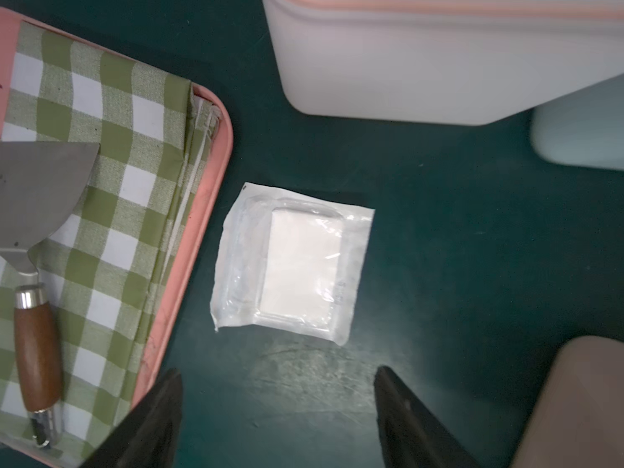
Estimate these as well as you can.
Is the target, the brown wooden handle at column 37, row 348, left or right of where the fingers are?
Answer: Left.
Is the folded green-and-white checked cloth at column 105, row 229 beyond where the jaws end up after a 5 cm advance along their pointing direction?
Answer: Yep.
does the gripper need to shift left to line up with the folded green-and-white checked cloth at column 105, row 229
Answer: Yep.
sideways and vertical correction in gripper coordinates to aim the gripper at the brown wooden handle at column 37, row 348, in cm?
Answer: Left by 17.6 cm; down by 7.8 cm.
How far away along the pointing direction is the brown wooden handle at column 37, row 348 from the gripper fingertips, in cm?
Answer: 8.6 cm.
